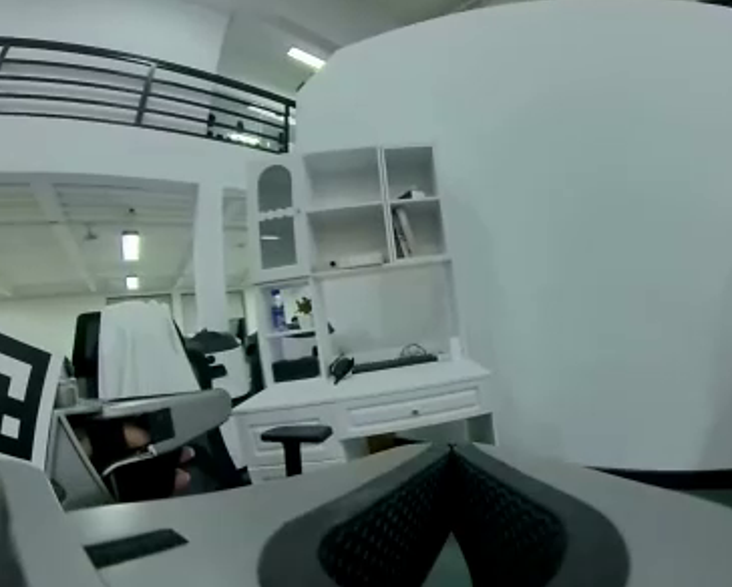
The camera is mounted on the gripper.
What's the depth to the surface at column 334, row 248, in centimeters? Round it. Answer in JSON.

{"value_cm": 164}

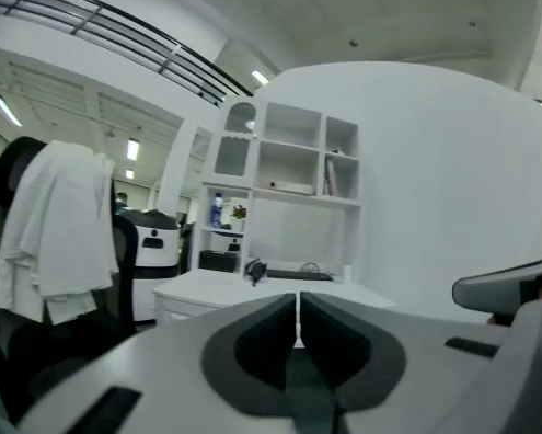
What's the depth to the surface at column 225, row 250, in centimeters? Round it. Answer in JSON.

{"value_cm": 161}

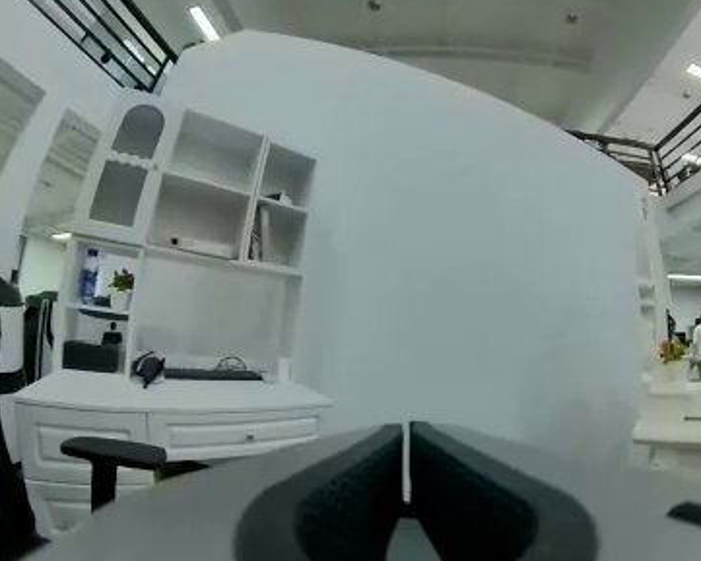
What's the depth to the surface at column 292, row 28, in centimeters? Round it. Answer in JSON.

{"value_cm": 413}

